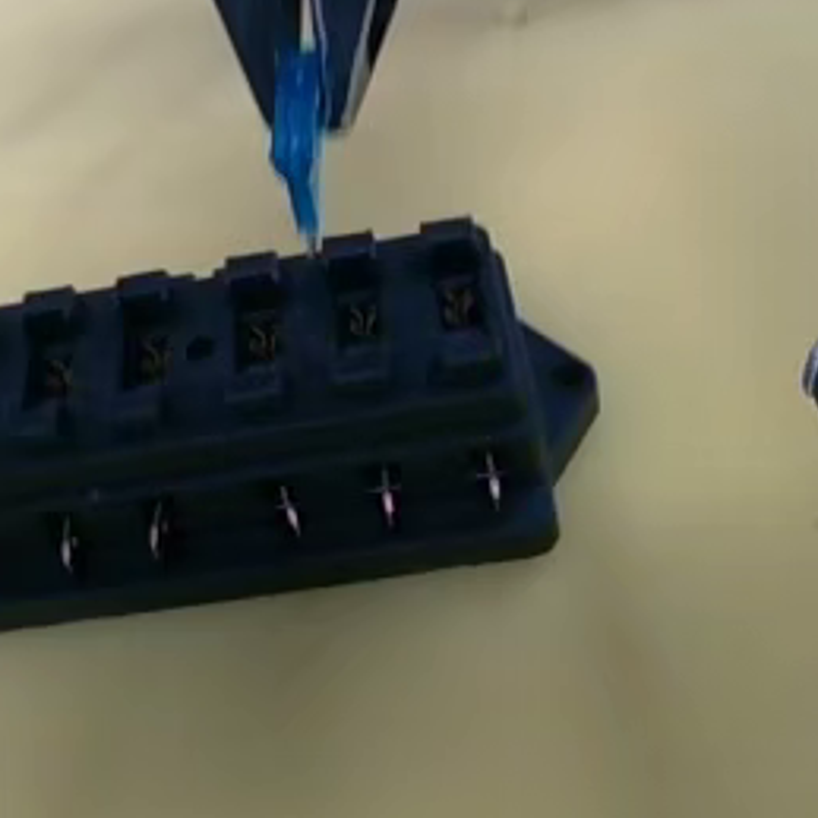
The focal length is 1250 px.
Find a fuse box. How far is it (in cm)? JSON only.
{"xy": [251, 418], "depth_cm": 16.3}
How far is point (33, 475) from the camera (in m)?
0.166
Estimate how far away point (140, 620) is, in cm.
17.9
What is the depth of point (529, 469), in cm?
16.5
